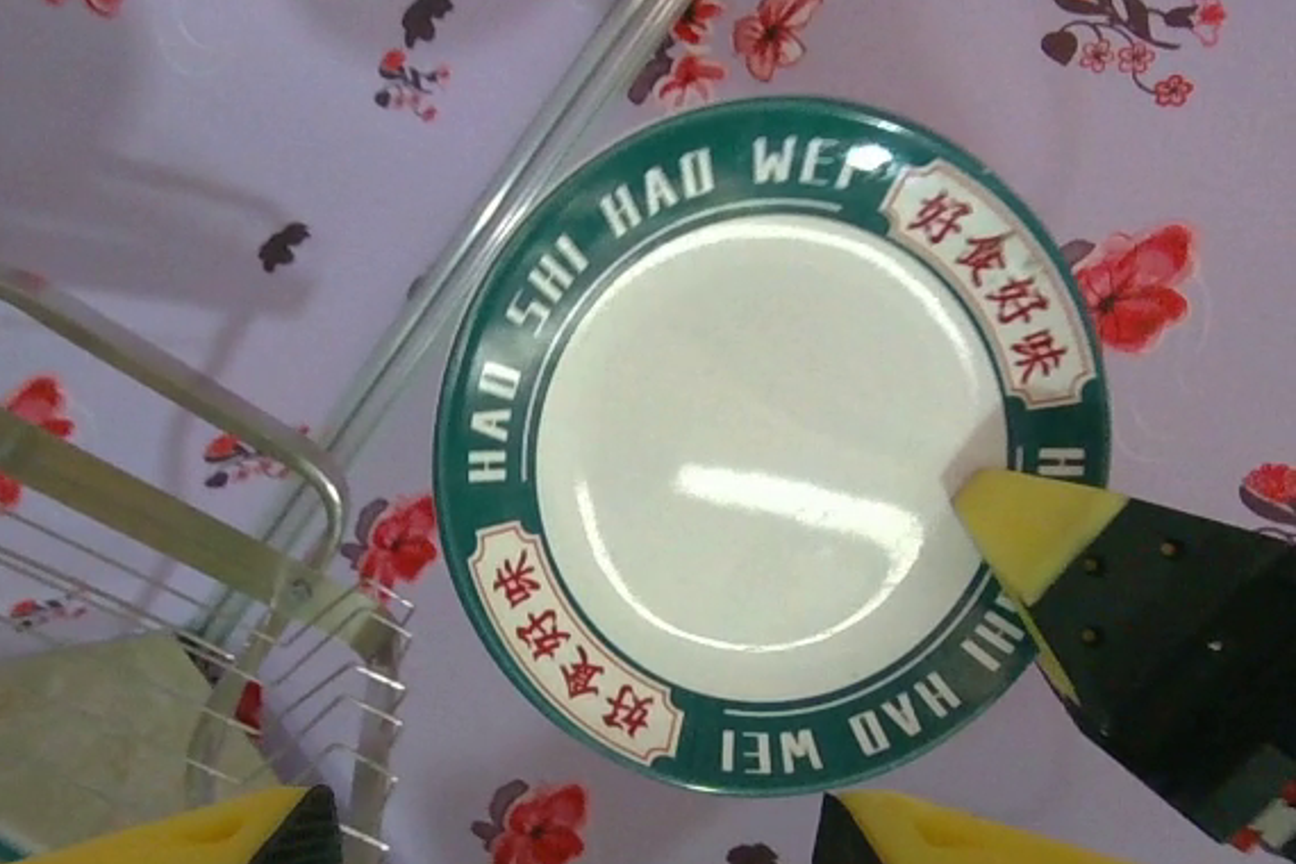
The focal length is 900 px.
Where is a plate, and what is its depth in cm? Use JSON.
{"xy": [742, 351], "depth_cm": 24.6}
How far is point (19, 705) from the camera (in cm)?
68.4
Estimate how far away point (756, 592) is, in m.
0.251
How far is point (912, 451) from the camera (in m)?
0.251
